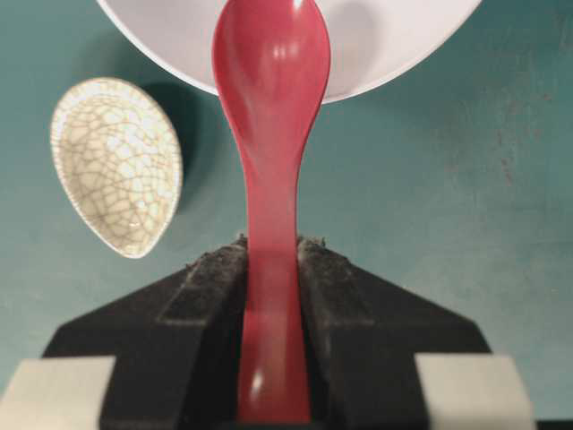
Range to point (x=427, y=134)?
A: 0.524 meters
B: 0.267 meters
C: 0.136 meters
B
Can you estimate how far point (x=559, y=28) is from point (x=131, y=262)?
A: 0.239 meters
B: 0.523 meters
A
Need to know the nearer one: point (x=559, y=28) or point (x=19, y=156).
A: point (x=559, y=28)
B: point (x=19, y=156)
A
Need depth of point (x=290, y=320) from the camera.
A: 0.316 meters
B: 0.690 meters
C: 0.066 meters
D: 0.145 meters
D
